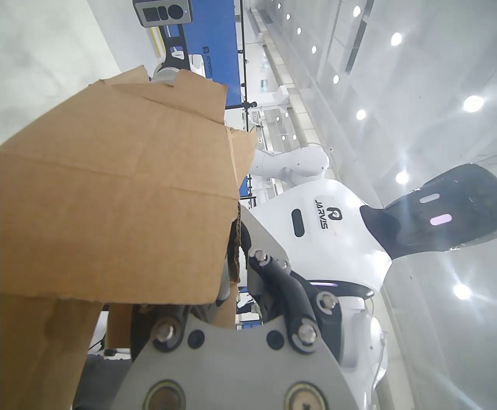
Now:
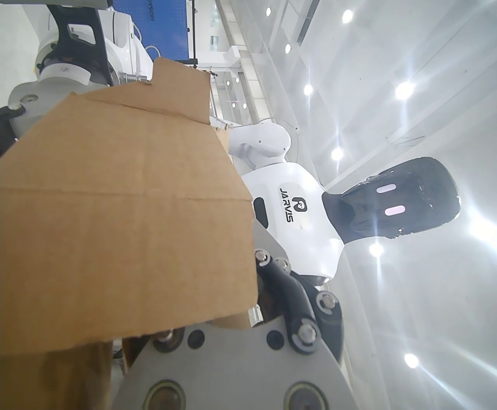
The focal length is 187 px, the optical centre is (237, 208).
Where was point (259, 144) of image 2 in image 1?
[298, 166]
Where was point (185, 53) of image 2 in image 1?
[238, 98]
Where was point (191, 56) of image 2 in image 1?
[243, 100]
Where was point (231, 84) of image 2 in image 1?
[281, 119]
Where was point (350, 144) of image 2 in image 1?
[416, 165]
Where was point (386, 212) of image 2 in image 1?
[432, 222]
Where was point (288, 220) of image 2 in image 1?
[322, 227]
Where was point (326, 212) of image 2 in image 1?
[365, 223]
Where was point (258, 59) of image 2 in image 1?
[306, 93]
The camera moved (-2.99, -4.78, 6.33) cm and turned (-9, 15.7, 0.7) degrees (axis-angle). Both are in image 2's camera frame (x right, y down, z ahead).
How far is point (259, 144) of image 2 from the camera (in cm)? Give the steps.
Same point in image 1: (298, 166)
Lens distortion: small
With the camera's turn undone = (298, 166) rotated by (9, -15.7, -0.7) degrees = (246, 136)
Parallax in x = 246 - 259 = -13 px
Pixels from centre = 246 - 237 = 9 px
Depth = (focal length * move right - pixels from centre * move ahead) / parallax = (187 * (-2.99) - 9 * 6.33) / (-13) = (-559.13 - 56.97) / (-13) = -616.1 / (-13) = 47.4 cm
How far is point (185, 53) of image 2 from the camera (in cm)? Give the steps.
Same point in image 1: (238, 98)
Lens distortion: too large to triangulate
Estimated depth ~ 266.0 cm
